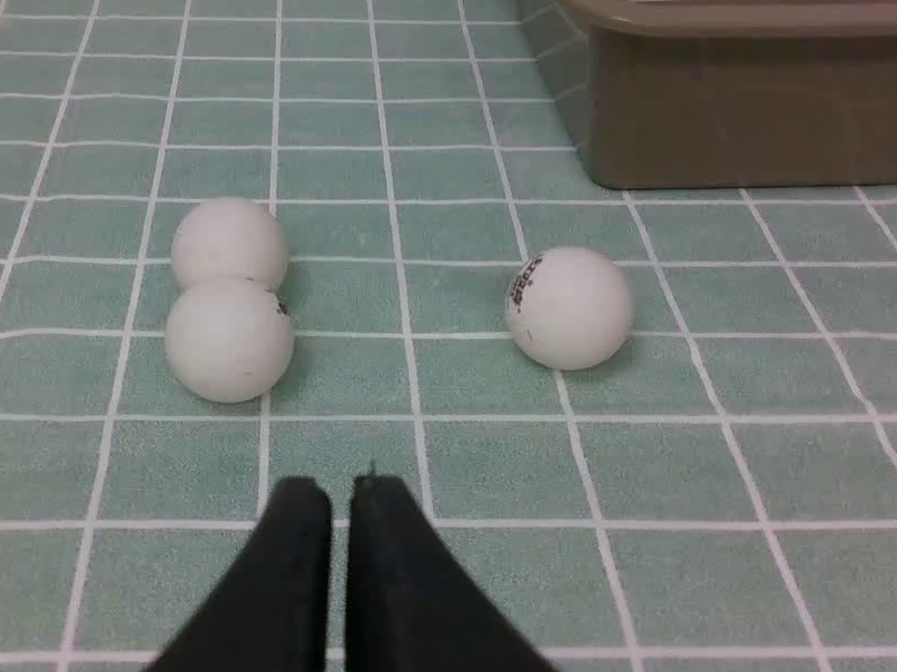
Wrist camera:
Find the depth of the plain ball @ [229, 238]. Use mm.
Its depth is about 327mm.

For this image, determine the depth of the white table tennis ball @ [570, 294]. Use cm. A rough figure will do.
Somewhere near 31cm.

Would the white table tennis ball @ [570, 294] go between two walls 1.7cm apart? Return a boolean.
False

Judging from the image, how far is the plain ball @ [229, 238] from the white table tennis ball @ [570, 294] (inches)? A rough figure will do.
Close to 4in.

